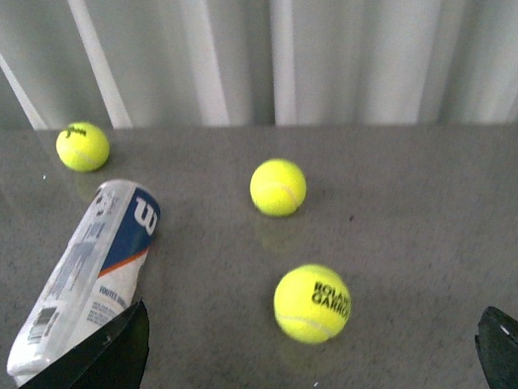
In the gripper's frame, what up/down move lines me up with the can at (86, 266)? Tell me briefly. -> Go 135mm down.
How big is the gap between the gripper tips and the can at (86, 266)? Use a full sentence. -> The separation between the fingertips and the can at (86, 266) measures 303mm.
